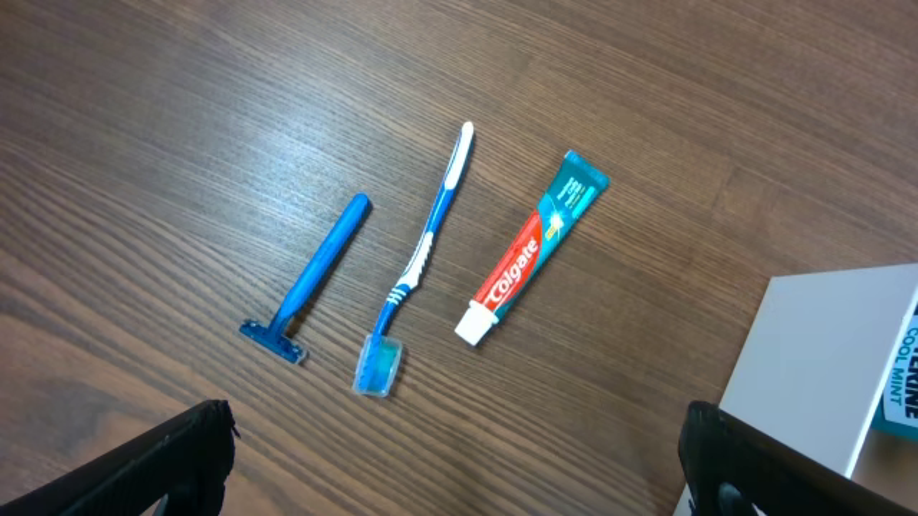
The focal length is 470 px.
lateral move to align with the blue-white toothbrush	Left 4.8 cm
approach-axis distance from the fingertips to the blue handle at pixel (x=349, y=221)	20.3 cm
jaw tips to the toothpaste tube at pixel (x=578, y=185) forward along the gripper's axis	22.9 cm
